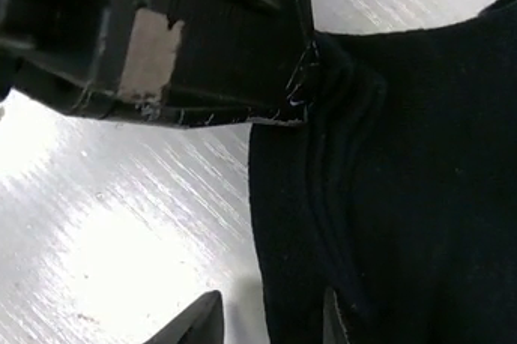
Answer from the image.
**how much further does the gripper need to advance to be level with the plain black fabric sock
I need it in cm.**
About 2.8 cm, forward only.

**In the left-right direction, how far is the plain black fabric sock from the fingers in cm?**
About 6.3 cm to the right, I think.

